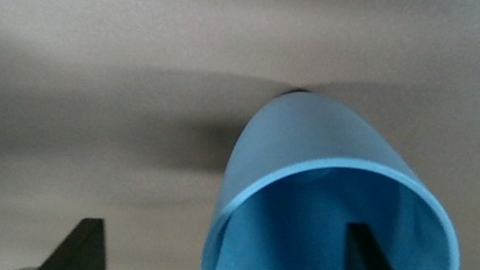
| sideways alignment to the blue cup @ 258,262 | right 1.2 centimetres |
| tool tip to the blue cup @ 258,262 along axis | 1.5 centimetres |
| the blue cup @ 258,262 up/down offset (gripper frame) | down 1.2 centimetres |
